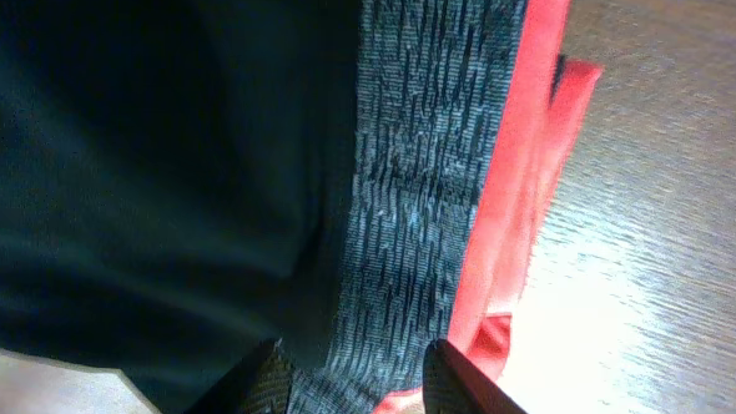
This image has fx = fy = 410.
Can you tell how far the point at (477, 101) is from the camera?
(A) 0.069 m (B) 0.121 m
B
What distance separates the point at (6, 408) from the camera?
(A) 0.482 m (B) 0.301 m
B
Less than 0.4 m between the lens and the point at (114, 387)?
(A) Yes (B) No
A
